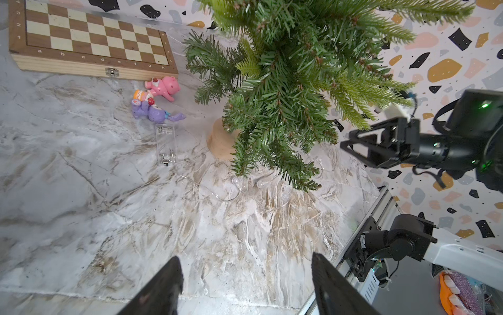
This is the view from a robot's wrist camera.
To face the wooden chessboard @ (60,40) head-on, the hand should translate 31 centimeters to the left and 13 centimeters up.
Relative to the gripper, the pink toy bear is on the left.
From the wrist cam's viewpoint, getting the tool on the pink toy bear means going up.
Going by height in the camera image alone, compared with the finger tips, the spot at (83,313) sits lower.
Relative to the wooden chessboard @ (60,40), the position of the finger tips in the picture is lower.
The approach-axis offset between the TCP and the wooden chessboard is 29 centimeters.
